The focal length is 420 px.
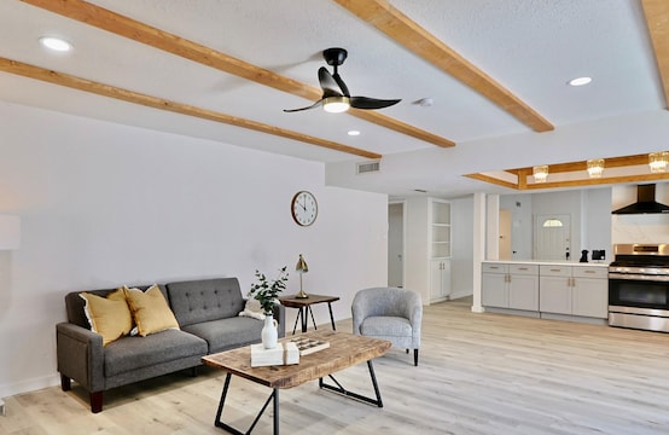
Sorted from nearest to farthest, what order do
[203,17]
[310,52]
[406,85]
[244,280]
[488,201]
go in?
[203,17] < [310,52] < [406,85] < [244,280] < [488,201]

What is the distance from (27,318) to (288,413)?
94.4 inches

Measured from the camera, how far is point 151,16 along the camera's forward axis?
2.17m

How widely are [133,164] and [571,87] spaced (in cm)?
401

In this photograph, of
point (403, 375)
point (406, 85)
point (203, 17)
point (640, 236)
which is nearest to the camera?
point (203, 17)

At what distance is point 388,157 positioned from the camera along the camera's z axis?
562 centimetres

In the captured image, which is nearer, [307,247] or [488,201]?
[307,247]

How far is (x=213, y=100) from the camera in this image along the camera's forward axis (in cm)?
347

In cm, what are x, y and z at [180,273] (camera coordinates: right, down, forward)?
(-169, 62, 459)

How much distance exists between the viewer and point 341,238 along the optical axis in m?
6.67

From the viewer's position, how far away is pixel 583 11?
210 centimetres

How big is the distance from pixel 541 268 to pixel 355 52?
5785mm

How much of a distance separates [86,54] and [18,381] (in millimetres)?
2793

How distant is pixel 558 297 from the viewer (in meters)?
6.73

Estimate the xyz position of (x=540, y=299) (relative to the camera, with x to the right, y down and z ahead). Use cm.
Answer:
(343, 136, 692)

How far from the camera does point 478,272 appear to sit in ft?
24.9

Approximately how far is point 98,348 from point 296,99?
2444mm

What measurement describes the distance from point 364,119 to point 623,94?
2096 millimetres

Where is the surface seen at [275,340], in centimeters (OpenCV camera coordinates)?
(-42, 88, 299)

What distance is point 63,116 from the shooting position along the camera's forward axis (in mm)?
3820

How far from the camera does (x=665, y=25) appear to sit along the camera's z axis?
6.99 feet

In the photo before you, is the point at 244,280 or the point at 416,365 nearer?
the point at 416,365
